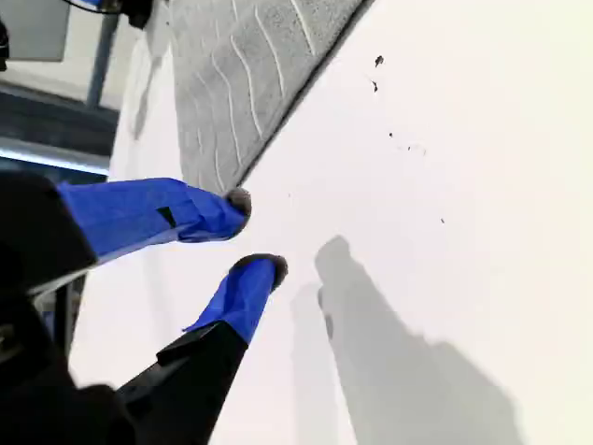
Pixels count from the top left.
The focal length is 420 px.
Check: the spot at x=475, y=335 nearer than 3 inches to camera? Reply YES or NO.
NO
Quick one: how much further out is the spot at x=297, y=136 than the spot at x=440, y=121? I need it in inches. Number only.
2.4
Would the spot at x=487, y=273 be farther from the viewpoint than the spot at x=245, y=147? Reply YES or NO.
NO
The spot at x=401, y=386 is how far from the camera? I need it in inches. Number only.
4.7
